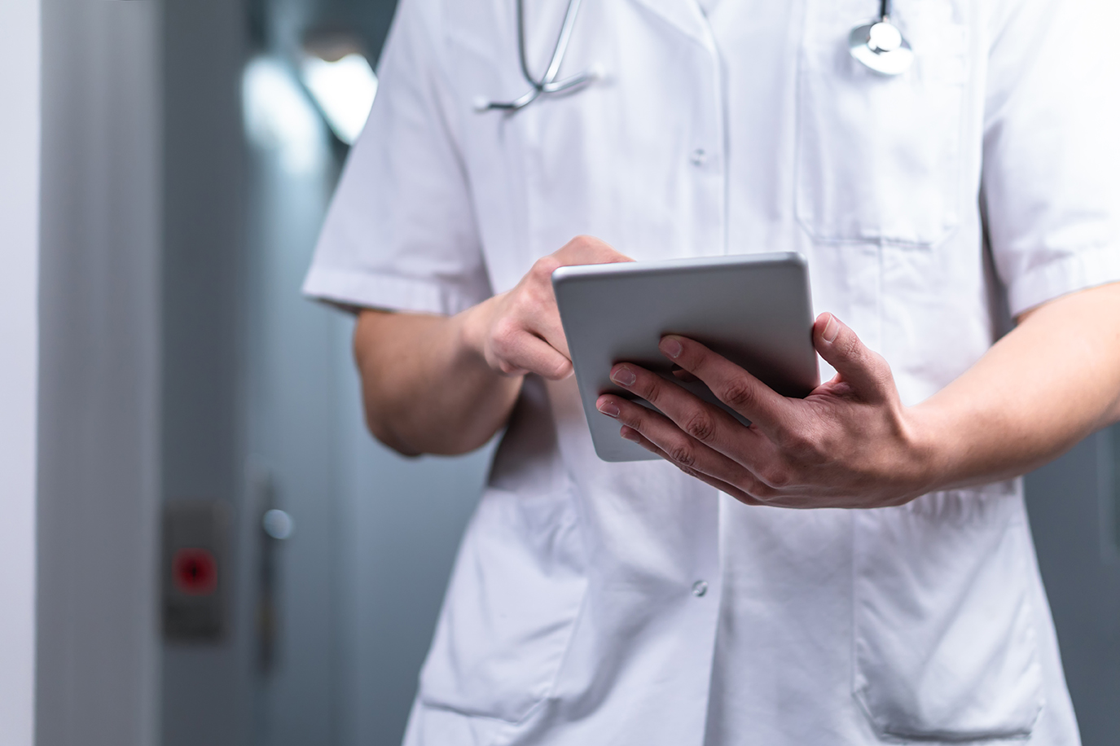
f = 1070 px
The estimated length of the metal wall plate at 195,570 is 155 mm.
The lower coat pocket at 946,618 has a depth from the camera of 745 mm.
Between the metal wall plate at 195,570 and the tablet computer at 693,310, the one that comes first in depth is the tablet computer.
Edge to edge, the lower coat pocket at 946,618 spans 172 mm.
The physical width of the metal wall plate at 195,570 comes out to 71 mm.
